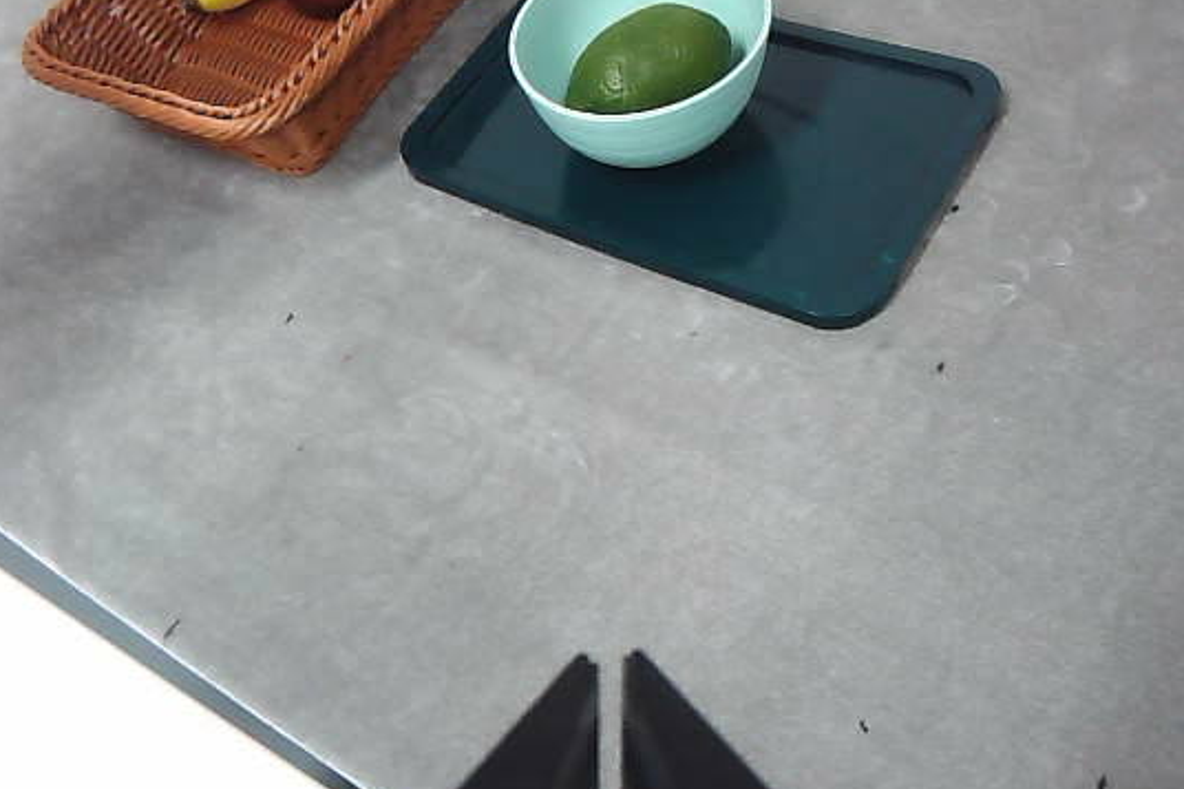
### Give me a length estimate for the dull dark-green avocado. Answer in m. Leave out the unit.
0.076

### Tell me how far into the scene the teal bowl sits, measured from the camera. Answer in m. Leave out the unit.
0.423

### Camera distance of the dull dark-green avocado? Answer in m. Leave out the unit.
0.445

